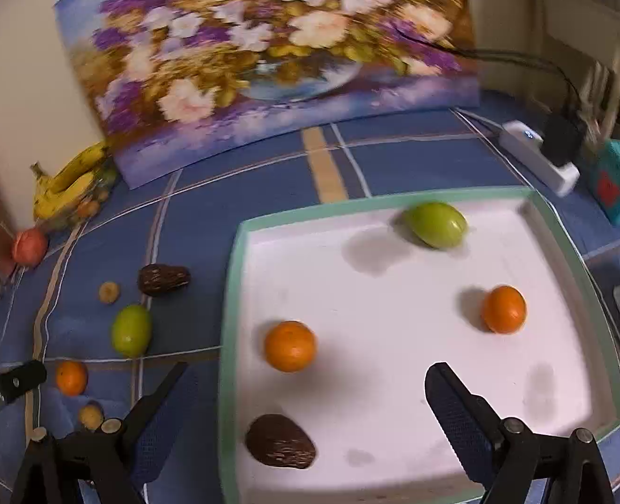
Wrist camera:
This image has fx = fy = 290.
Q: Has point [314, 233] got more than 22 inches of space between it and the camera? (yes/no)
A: no
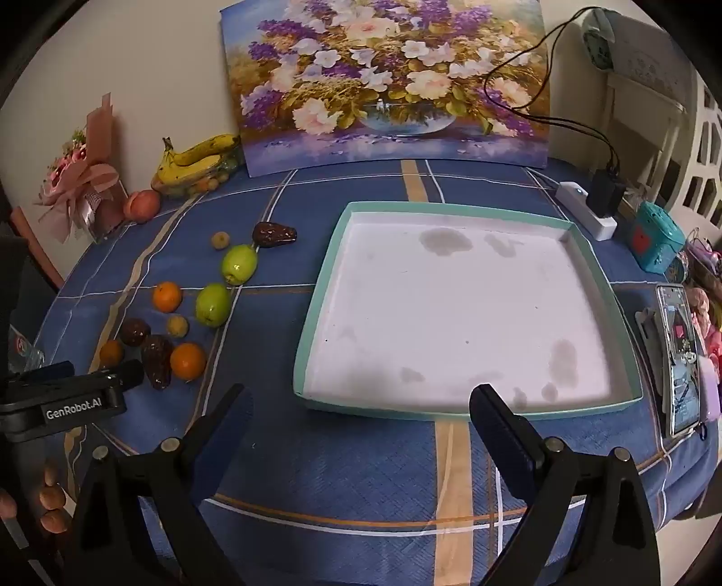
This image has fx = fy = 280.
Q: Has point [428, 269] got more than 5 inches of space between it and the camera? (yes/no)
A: yes
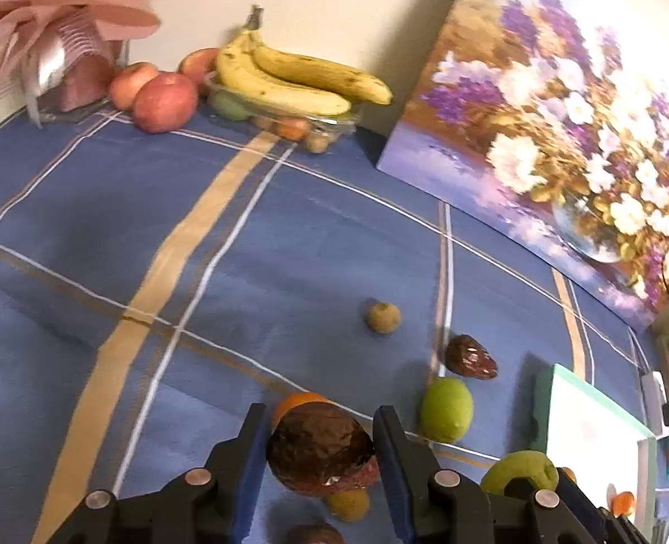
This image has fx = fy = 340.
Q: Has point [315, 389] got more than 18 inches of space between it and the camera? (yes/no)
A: no
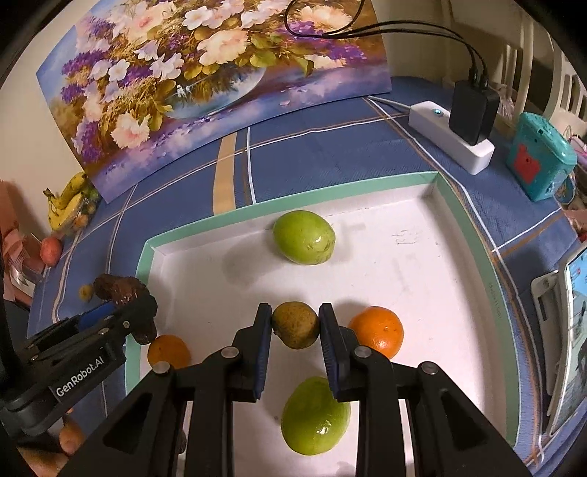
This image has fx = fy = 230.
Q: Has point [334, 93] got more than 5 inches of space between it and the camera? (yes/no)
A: yes
